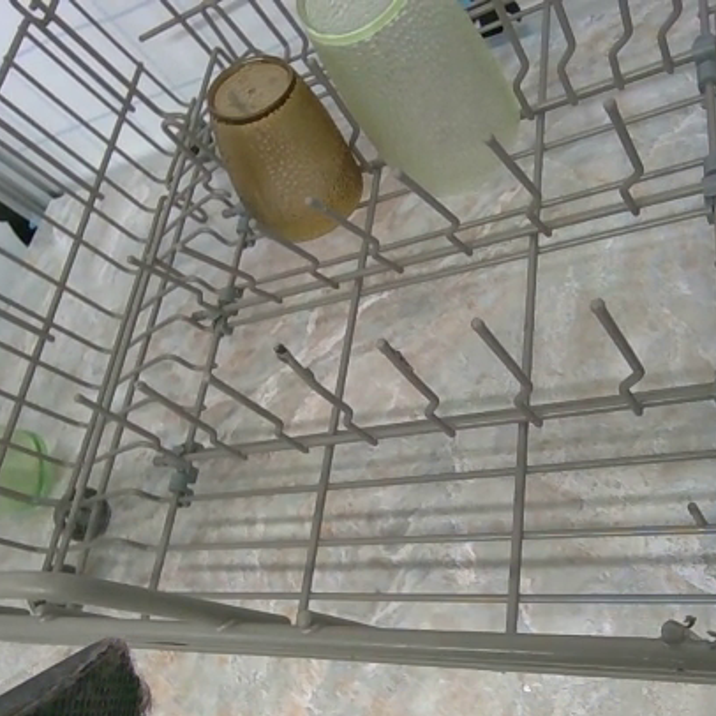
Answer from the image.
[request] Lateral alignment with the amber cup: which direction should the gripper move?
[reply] left
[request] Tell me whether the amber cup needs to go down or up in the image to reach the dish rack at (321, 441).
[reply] down
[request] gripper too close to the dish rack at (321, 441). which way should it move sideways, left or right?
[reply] right
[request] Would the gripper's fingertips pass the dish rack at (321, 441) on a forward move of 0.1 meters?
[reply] Nope
